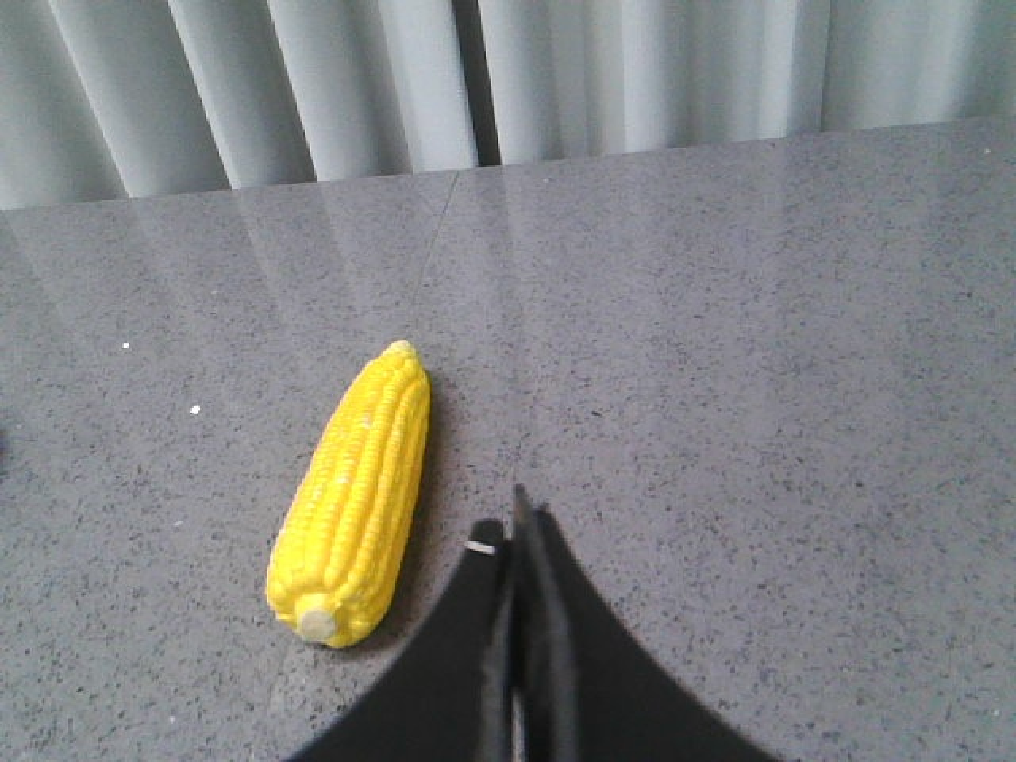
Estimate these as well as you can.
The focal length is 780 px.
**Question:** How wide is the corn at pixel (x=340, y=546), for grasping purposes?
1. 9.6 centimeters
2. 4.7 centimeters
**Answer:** 2

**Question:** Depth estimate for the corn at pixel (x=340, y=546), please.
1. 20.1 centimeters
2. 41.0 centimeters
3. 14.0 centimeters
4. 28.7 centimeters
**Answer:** 4

